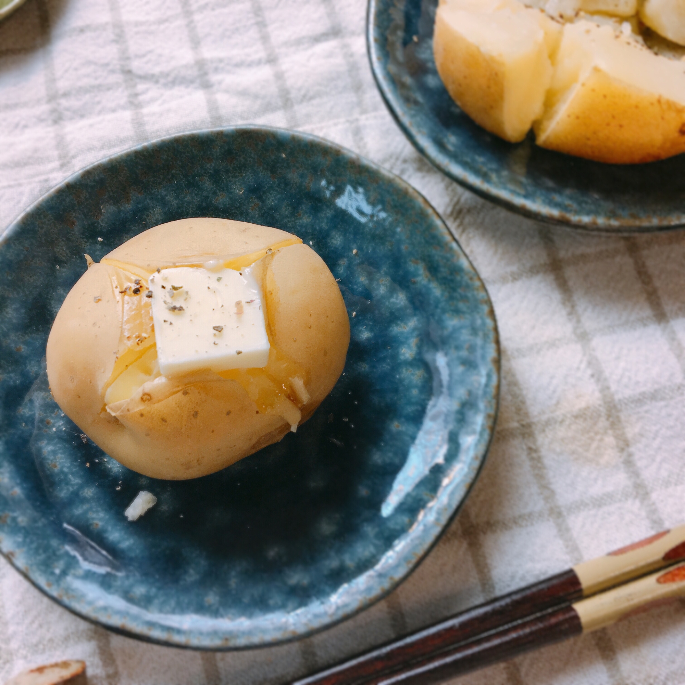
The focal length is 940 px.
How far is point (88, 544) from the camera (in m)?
0.26
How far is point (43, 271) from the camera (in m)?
0.28
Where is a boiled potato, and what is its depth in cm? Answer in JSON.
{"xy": [200, 397], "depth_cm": 24.4}
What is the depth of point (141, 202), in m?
0.29
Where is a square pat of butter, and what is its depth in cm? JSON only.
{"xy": [207, 320], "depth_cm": 24.7}
